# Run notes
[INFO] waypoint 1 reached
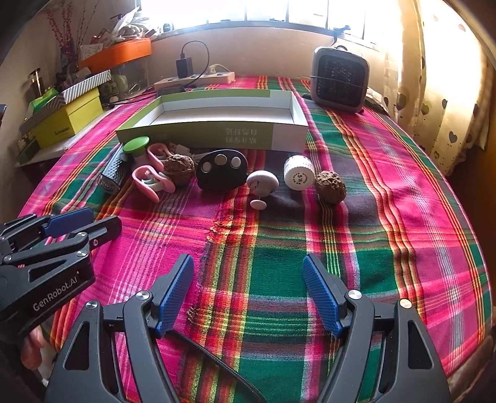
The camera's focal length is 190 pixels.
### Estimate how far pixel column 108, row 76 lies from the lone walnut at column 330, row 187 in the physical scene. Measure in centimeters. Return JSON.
{"estimate_cm": 66.8}

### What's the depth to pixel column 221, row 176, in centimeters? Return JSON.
{"estimate_cm": 16.1}

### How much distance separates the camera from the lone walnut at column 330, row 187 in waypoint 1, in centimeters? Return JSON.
{"estimate_cm": 14.4}

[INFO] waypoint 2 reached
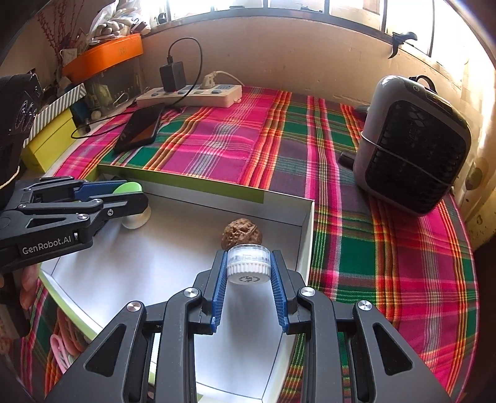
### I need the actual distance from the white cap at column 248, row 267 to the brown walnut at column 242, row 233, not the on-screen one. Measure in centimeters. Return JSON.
{"estimate_cm": 3.1}

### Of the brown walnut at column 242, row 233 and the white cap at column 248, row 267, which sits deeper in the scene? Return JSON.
{"estimate": "brown walnut"}

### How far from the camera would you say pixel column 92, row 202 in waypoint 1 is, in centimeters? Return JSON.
{"estimate_cm": 16.3}

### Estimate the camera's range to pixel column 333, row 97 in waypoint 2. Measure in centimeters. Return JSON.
{"estimate_cm": 37.7}

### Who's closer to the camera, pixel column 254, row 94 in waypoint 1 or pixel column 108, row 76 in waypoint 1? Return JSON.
{"estimate": "pixel column 254, row 94 in waypoint 1"}

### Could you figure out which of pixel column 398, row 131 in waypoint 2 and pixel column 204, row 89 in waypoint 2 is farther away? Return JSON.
{"estimate": "pixel column 204, row 89 in waypoint 2"}

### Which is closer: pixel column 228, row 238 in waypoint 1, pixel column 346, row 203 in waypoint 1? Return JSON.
{"estimate": "pixel column 228, row 238 in waypoint 1"}

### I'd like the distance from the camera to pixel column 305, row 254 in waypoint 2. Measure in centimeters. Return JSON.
{"estimate_cm": 11.6}

